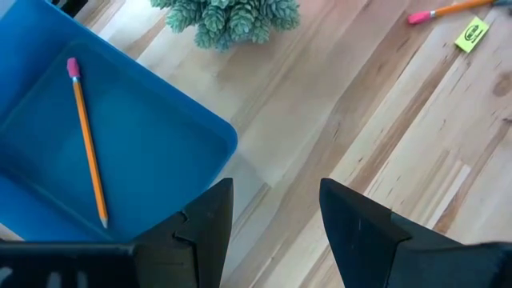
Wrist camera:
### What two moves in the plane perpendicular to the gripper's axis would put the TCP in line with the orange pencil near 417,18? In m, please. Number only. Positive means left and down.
-0.185, -0.095

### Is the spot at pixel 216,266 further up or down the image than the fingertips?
down

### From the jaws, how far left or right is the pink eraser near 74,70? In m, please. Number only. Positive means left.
+0.223

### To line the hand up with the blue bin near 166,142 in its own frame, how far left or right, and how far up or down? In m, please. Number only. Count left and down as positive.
+0.117, +0.043

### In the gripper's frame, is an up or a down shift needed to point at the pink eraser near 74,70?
up

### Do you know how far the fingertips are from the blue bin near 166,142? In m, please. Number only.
0.224

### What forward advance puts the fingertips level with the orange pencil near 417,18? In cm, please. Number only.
25.4

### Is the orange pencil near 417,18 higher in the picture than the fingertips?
yes

